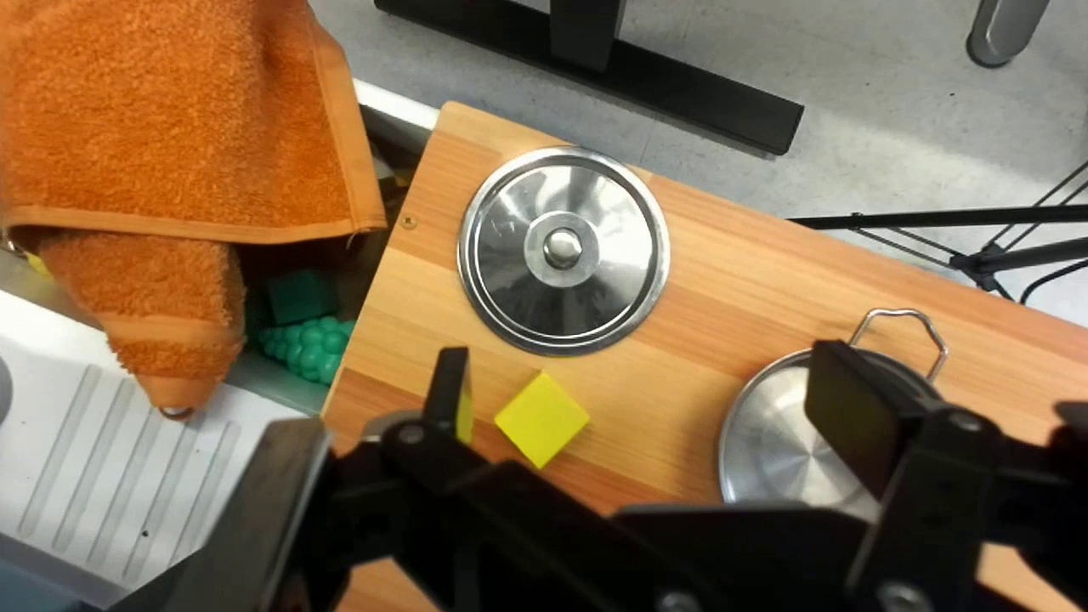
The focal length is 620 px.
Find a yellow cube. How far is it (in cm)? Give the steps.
Position in the image: (543, 421)
Endpoints: (516, 445), (568, 393)
Apparent size = sqrt((568 - 516)^2 + (445 - 393)^2) = 74 px
True size ≈ 3.4 cm
Depth = focal length * true size / apparent size = 620 * 3.4 / 74 = 28.5 cm
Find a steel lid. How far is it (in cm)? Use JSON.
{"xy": [563, 247], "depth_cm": 31.0}
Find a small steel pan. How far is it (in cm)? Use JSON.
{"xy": [782, 433], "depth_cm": 31.1}
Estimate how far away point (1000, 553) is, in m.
0.314
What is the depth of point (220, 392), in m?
0.305
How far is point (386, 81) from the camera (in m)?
0.934
